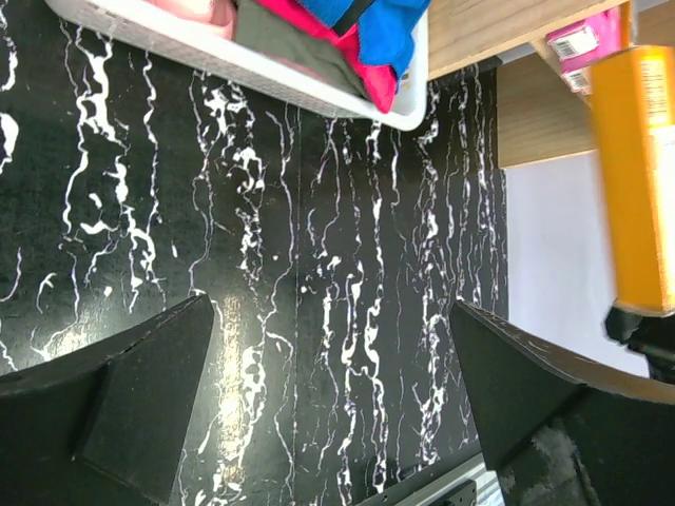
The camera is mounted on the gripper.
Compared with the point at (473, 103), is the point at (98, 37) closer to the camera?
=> yes
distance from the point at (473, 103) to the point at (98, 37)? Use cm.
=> ~59.3 centimeters
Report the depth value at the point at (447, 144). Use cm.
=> ~65.2 centimeters
